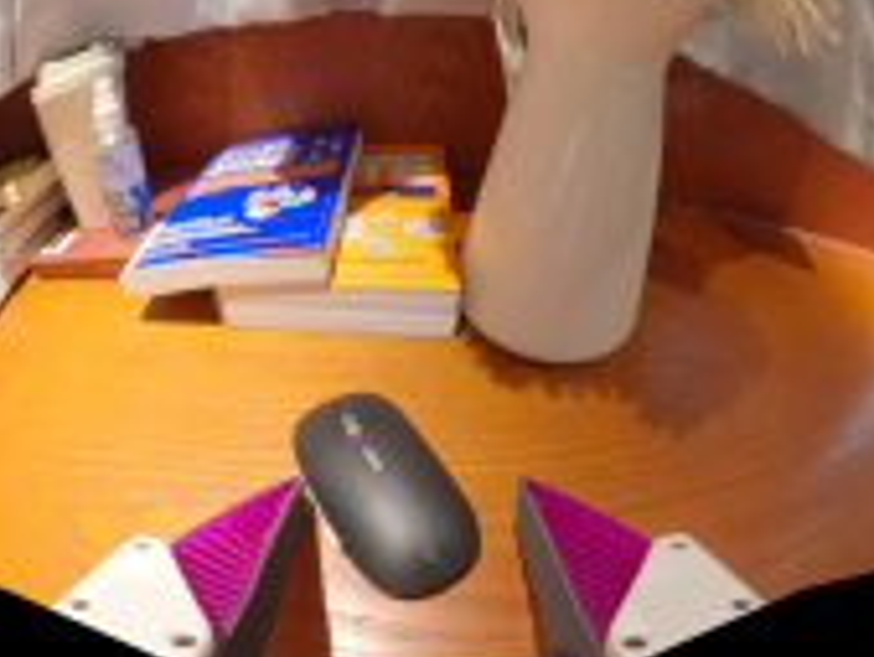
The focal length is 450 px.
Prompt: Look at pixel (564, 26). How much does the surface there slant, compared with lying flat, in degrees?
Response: 64 deg

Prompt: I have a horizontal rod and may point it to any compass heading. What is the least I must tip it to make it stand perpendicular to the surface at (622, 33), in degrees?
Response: 31 deg

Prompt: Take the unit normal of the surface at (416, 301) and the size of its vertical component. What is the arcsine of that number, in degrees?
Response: 5 deg

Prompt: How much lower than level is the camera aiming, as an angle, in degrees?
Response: 44 deg

